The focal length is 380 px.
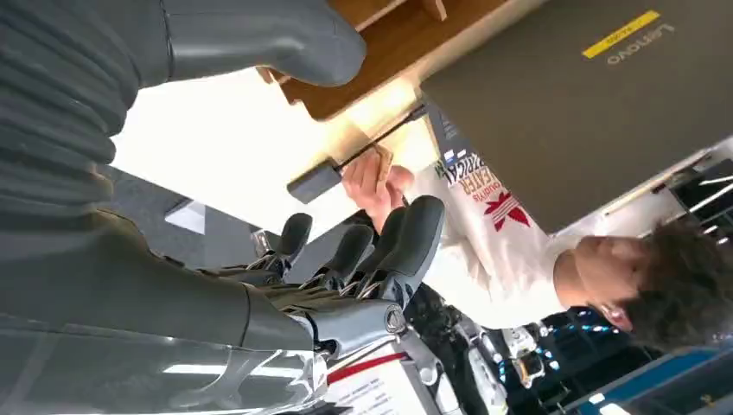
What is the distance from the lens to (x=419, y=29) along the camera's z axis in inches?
8.67

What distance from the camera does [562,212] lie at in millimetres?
299

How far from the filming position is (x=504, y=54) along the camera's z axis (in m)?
0.42

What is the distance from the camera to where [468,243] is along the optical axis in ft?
3.00

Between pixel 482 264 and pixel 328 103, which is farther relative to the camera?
pixel 482 264

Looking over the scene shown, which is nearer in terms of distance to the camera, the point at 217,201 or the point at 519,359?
the point at 217,201

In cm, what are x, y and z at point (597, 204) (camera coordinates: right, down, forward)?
(18.0, -0.5, 29.0)

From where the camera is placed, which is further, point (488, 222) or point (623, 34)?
point (488, 222)

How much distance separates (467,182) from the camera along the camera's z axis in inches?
37.37

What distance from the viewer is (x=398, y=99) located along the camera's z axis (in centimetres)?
46.6

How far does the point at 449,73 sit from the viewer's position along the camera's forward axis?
1.429 feet

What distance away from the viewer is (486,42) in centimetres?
43.9

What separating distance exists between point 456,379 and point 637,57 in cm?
181.5

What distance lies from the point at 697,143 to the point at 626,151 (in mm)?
46

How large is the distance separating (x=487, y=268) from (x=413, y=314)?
1.25m

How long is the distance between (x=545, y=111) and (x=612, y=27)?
4.66 inches

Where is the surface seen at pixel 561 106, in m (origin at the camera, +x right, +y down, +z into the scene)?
(0.183, -0.098, 0.350)

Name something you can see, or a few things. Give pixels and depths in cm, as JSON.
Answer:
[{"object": "sensor", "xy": [314, 181], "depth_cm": 50.9}]
